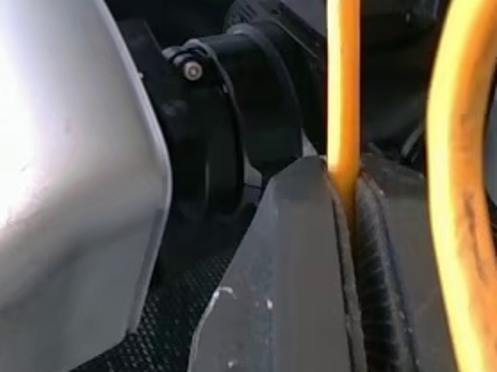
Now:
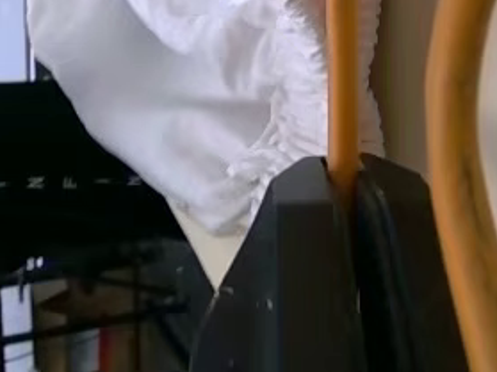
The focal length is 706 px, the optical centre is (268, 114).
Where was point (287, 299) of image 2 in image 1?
on the gripper
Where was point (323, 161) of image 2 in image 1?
on the gripper
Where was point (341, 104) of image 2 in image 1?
moved
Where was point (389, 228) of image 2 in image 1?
on the gripper
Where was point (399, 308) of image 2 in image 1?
on the gripper
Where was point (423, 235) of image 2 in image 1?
on the gripper
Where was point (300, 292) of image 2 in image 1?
on the gripper
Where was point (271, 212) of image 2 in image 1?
on the gripper
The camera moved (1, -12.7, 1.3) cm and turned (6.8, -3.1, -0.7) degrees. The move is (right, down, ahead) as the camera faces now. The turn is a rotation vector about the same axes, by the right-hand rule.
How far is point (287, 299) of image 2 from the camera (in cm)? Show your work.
Match in image 1: it moves with the camera, so can't triangulate
Depth ~ 6.2 cm
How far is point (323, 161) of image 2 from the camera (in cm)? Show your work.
Match in image 1: it moves with the camera, so can't triangulate
Depth ~ 8.7 cm
